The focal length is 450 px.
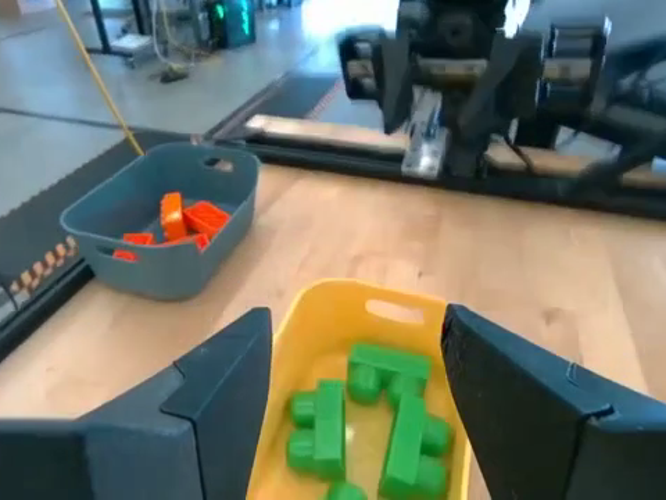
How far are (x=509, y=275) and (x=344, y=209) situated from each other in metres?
0.220

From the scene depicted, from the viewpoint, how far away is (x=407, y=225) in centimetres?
56.8

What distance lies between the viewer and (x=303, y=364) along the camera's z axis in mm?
360

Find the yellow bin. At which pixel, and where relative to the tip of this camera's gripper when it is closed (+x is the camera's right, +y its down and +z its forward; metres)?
[340, 297], offset (0.000, 0.018, 0.253)

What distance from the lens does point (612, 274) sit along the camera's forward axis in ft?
1.646

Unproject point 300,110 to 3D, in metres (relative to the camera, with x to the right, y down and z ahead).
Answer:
(-0.228, -0.968, 3.125)

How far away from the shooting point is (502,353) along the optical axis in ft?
0.258

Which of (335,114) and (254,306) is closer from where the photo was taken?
(254,306)

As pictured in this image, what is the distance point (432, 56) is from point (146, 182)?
366mm

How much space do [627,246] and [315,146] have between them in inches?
17.50

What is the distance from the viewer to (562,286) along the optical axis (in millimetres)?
483

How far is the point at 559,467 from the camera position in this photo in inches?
2.48

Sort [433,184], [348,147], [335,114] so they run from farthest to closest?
[335,114] > [348,147] > [433,184]

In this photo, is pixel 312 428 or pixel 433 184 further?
pixel 433 184

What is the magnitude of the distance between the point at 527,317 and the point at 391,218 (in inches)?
8.18

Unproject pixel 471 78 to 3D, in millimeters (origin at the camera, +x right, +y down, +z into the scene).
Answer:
(98, -122, 325)

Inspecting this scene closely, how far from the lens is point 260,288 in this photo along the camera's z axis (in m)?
0.470

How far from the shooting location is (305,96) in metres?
3.331
